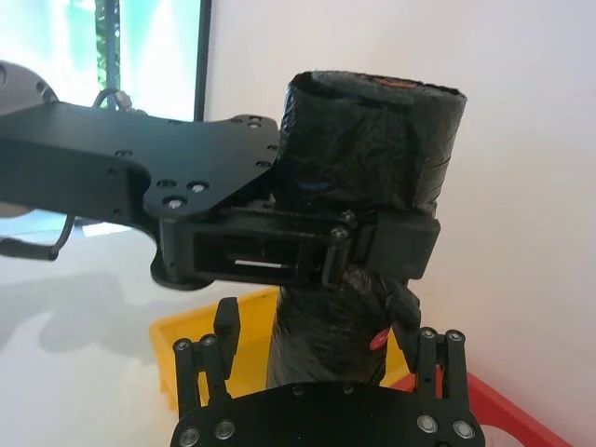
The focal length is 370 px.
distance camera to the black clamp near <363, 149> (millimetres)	97
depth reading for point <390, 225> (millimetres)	104
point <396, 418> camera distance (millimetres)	104
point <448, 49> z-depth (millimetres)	361
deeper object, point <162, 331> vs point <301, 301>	point <162, 331>
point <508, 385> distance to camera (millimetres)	366
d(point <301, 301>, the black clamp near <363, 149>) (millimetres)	61
